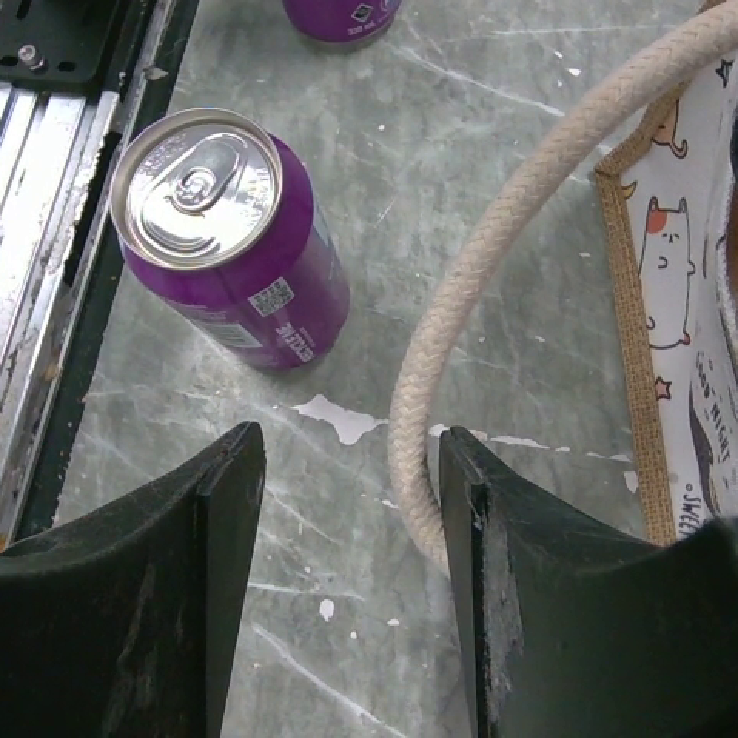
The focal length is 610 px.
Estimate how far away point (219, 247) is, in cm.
17.7
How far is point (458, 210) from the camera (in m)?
0.29
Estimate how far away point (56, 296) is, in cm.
30.7
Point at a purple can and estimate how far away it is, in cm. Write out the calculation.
Pixel: (216, 214)
Endpoints: (179, 312), (298, 159)
Size in the image = sqrt((298 - 179)^2 + (312 - 159)^2) = 194 px
True size ≈ 6.2 cm
Distance = focal length * true size / size in the image = 610 * 6.2 / 194 = 19.5 cm
